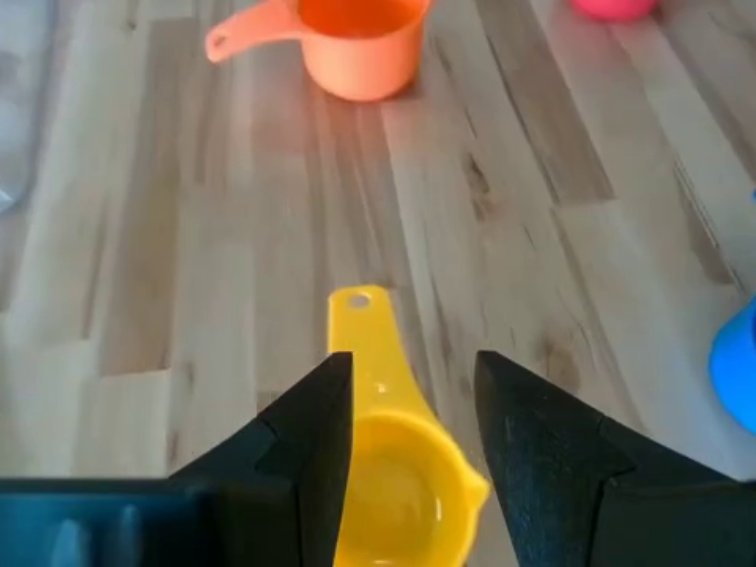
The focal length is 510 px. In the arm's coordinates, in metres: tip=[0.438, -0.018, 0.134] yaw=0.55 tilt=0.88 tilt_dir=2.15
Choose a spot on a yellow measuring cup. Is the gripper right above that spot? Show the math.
Yellow measuring cup: at (418, 490)
Where the gripper would land: (408, 487)
Gap right in the image ~ 0.005 m
Gap up in the image ~ -0.002 m
Image right, in the arm's axes = (cos(yaw), sin(yaw)) = (cos(0.55), sin(0.55)) = (0.853, 0.523)
Image up, in the arm's axes = (-sin(yaw), cos(yaw)) = (-0.523, 0.853)
Move = gap right * image right + gap up * image up = 0.005 * (0.853, 0.523) + (-0.002) * (-0.523, 0.853) = (0.005, 0.001) m
Goal = tip + move = (0.438, -0.018) + (0.005, 0.001) = (0.443, -0.017) m
Distance to move = sqrt(0.005**2 + 0.001**2) = 0.005 m
Lined up (within 0.02 m)? 0.005 < 0.02, so yes
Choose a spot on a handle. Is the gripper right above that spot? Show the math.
Handle: at (238, 33)
Where the gripper would land: (408, 487)
Gap right in the image ~ -0.098 m
Gap up in the image ~ 0.259 m
Image right, in the arm's axes = (cos(yaw), sin(yaw)) = (cos(0.55), sin(0.55)) = (0.853, 0.523)
Image up, in the arm's axes = (-sin(yaw), cos(yaw)) = (-0.523, 0.853)
Move = gap right * image right + gap up * image up = -0.098 * (0.853, 0.523) + 0.259 * (-0.523, 0.853) = (-0.219, 0.170) m
Goal = tip + move = (0.438, -0.018) + (-0.219, 0.170) = (0.219, 0.152) m
Distance to move = sqrt((-0.219)**2 + 0.170**2) = 0.277 m
Lined up (within 0.02 m)? 0.277 >= 0.02, so no
